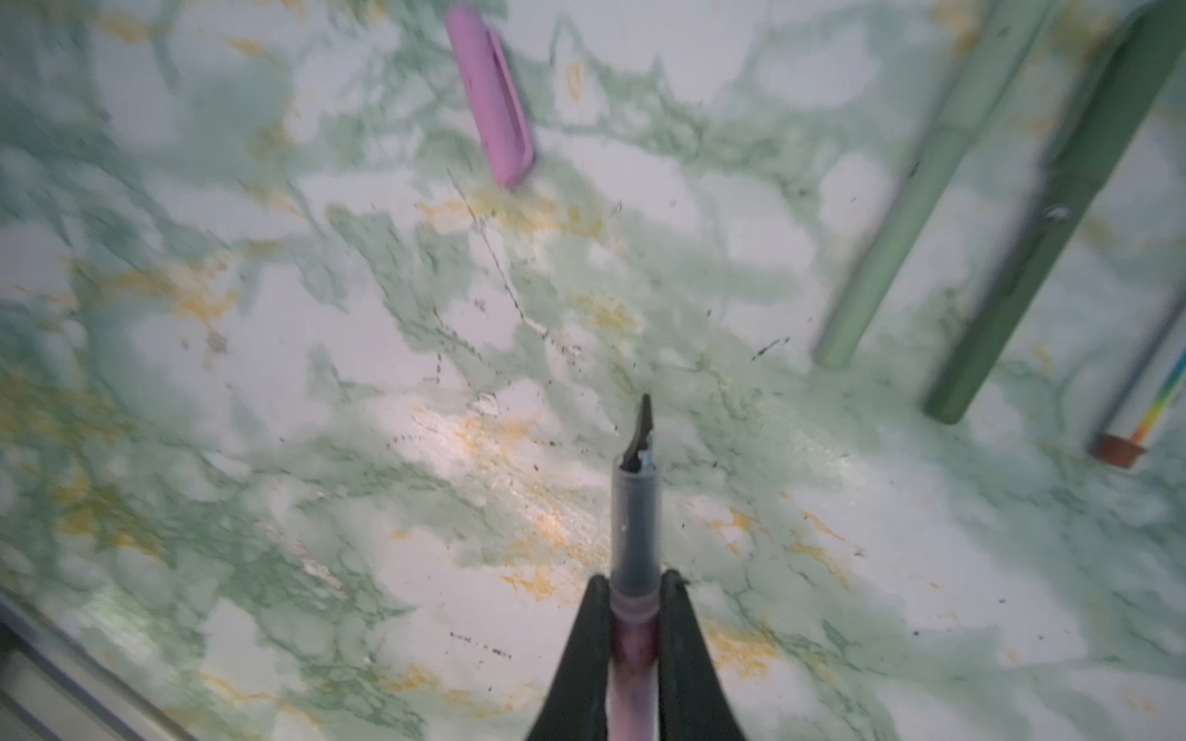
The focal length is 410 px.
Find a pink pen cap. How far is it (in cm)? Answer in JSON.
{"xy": [500, 119], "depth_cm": 14.8}
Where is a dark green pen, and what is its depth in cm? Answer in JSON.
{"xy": [1097, 152], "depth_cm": 12.7}
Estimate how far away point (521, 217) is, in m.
0.16
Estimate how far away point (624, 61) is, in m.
0.15
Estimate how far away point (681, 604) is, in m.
0.08
